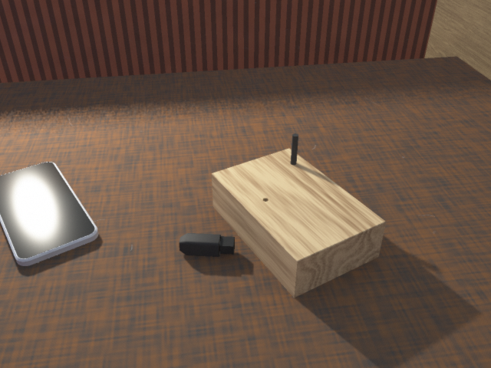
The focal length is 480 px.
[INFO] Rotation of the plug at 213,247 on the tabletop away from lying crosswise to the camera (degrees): 4
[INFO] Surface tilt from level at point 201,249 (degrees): 90
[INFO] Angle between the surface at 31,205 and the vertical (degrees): 90
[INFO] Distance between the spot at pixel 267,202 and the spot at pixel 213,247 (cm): 6
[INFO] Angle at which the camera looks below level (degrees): 35
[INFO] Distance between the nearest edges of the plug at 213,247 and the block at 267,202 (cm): 1
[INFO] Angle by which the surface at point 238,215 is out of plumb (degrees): 0
